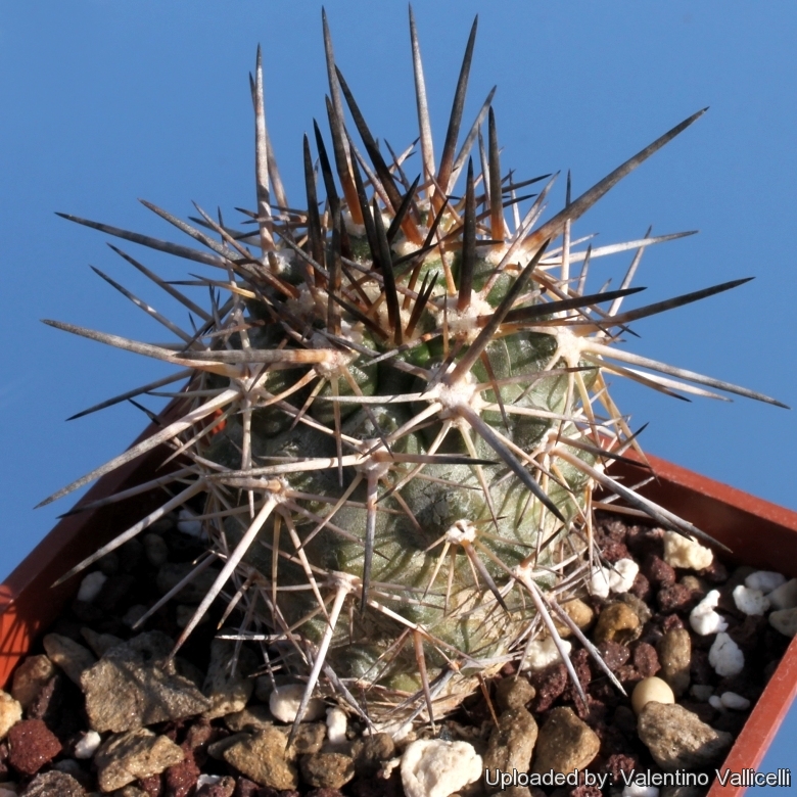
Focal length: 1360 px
(1) Find the true width of the gray stone at [139, 687]. Roughly is fine. Reply in plain English.
Solution: For the gray stone at [139, 687], the width is 0.01 meters.
(2) Tell me the distance between the camera and the white pebble at [292, 702]. Roughly is fine. Reply in plain English.
Solution: From the viewpoint of this photo, the white pebble at [292, 702] is 0.14 meters away.
(3) Depth reading at the red lava rock at [32, 746]? Roughly is fine. Reply in plain English.
Solution: The camera sees the red lava rock at [32, 746] at a depth of 0.14 meters.
